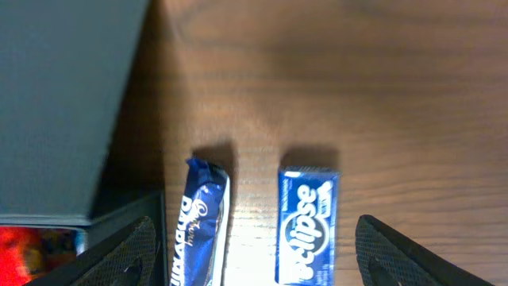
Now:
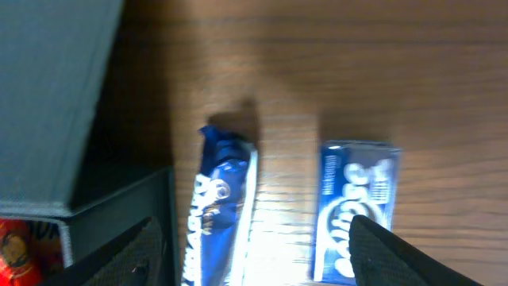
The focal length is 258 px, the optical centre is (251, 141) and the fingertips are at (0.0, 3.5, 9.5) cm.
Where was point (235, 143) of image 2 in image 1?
[213, 170]
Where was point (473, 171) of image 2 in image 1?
[400, 190]
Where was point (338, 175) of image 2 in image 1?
[291, 195]
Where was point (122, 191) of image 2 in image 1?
[124, 209]
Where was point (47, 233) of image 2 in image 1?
[57, 249]
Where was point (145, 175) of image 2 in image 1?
[142, 196]
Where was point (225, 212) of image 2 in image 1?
[205, 227]
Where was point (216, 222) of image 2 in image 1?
[197, 235]
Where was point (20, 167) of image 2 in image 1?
[52, 189]
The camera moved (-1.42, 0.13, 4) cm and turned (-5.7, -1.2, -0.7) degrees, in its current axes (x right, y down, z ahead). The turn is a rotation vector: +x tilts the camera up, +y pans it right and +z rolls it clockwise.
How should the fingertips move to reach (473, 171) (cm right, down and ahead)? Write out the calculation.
Same point in image 1: (400, 190)
Lens distortion: small
Corrected for the turn = (400, 190) rotated by (5.7, 1.2, 0.7) degrees = (405, 166)
Disparity in x = 405 − 473 = -68 px
Pixels from centre = 405 − 251 = 154 px
Depth = (focal length × move right − pixels from centre × move ahead) / disparity = (258 × (-1.42) − 154 × 4) / (-68) = (-366.36 − 616) / (-68) = -982.36 / (-68) = 14.4 cm
Right of the camera = (x − centre x) × depth / focal length = (473 − 251) × 14.4 / 258 = 12.4 cm
Down from the camera = (y − centre y) × depth / focal length = (171 − 141) × 14.4 / 258 = 1.7 cm
From the fingertips = (right, down, depth) − fingertips = (12.4, 1.7, 14.4) − (0.0, 3.5, 9.5) = (12.4, -1.8, 4.9) cm
Between the fingers? no
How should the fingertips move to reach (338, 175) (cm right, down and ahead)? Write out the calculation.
Same point in image 1: (291, 195)
Lens distortion: small
Corrected for the turn = (291, 195) rotated by (5.7, 1.2, 0.7) degrees = (295, 169)
Disparity in x = 295 − 338 = -43 px
Pixels from centre = 295 − 251 = 44 px
Depth = (focal length × move right − pixels from centre × move ahead) / disparity = (258 × (-1.42) − 44 × 4) / (-43) = (-366.36 − 176) / (-43) = -542.36 / (-43) = 12.6 cm
Right of the camera = (x − centre x) × depth / focal length = (338 − 251) × 12.6 / 258 = 4.2 cm
Down from the camera = (y − centre y) × depth / focal length = (175 − 141) × 12.6 / 258 = 1.7 cm
From the fingertips = (right, down, depth) − fingertips = (4.2, 1.7, 12.6) − (0.0, 3.5, 9.5) = (4.2, -1.8, 3.1) cm
Between the fingers? no
